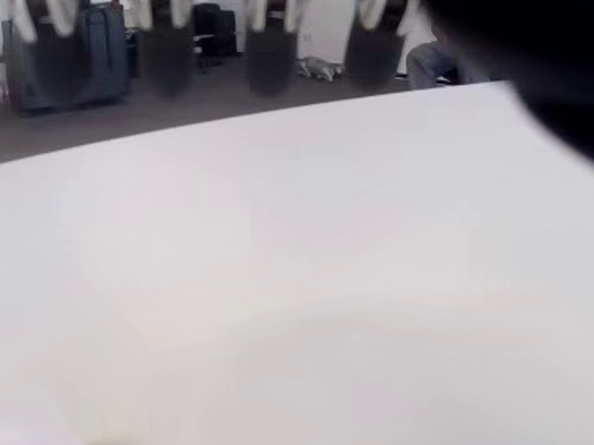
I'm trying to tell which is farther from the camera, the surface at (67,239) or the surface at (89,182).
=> the surface at (89,182)
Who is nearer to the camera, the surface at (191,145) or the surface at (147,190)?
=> the surface at (147,190)
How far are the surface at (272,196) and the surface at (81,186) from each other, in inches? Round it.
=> 5 in
